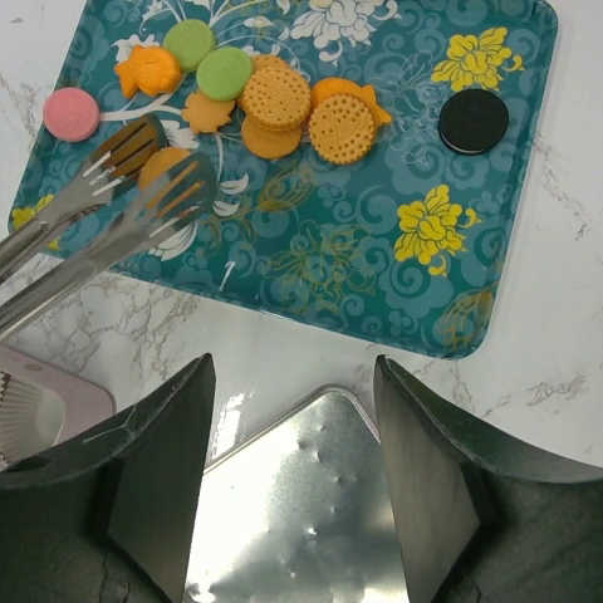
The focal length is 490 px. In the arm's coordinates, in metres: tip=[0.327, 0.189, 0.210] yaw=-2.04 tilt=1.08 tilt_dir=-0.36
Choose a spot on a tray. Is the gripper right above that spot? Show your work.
Tray: at (451, 290)
Spot straight below the gripper: (351, 389)
Gap right in the image ~ 0.070 m
Gap up in the image ~ 0.065 m
Image right, in the arm's axes = (cos(yaw), sin(yaw)) = (cos(-2.04), sin(-2.04)) = (-0.452, -0.892)
Image up, in the arm's axes = (-sin(yaw), cos(yaw)) = (0.892, -0.452)
Move = gap right * image right + gap up * image up = 0.070 * (-0.452, -0.892) + 0.065 * (0.892, -0.452) = (0.026, -0.092) m
Goal = tip + move = (0.327, 0.189) + (0.026, -0.092) = (0.353, 0.097) m
Length of the move = sqrt(0.026**2 + (-0.092)**2) = 0.096 m
Lined up (within 0.02 m)? 0.096 >= 0.02, so no
